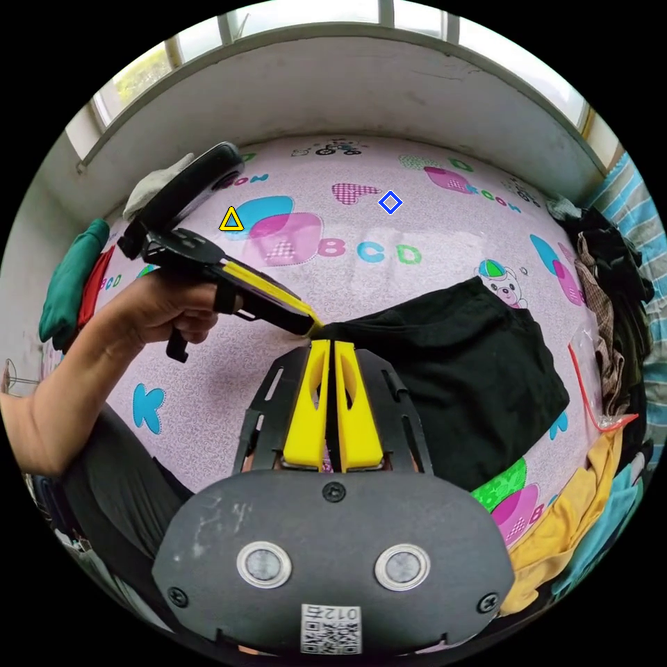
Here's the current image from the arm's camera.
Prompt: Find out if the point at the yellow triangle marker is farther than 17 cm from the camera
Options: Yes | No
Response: Yes

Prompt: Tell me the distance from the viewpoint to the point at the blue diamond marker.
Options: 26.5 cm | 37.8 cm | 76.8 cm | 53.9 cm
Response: 37.8 cm

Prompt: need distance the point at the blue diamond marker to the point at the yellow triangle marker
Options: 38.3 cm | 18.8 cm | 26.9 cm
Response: 38.3 cm

